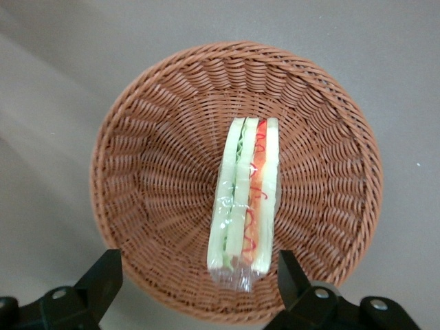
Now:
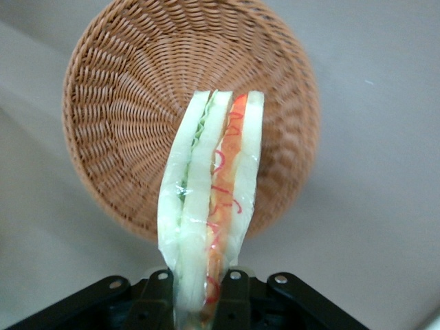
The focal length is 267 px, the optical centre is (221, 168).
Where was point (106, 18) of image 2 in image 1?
[162, 72]
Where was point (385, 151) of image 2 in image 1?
[426, 232]
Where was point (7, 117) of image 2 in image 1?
[12, 151]
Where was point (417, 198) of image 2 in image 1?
out of view
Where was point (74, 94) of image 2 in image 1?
[109, 144]
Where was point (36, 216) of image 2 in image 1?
[31, 263]
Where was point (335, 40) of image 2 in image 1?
[390, 120]
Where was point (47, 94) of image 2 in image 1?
[66, 132]
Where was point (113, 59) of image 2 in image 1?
[156, 110]
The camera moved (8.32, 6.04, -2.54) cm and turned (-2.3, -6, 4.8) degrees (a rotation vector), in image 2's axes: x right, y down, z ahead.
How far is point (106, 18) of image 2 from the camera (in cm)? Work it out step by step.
Same point in image 1: (162, 72)
Lens distortion: small
Without the rotation = (162, 72) rotated by (2.3, 6, -4.8) degrees = (182, 66)
Parallax in x = 182 - 106 = 76 px
Pixels from centre = 182 - 221 = -39 px
Depth = (focal length * move right - pixels from centre * move ahead) / parallax = (267 * 8.32 - (-39) * (-2.54)) / 76 = (2221.44 - 99.06) / 76 = 2122.38 / 76 = 27.9 cm
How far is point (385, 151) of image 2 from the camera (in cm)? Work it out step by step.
Same point in image 1: (426, 232)
Lens distortion: small
Without the rotation = (426, 232) rotated by (2.3, 6, -4.8) degrees = (477, 206)
Parallax in x = 477 - 385 = 92 px
Pixels from centre = 477 - 221 = 256 px
Depth = (focal length * move right - pixels from centre * move ahead) / parallax = (267 * 8.32 - 256 * (-2.54)) / 92 = (2221.44 - (-650.24)) / 92 = 2871.68 / 92 = 31.2 cm
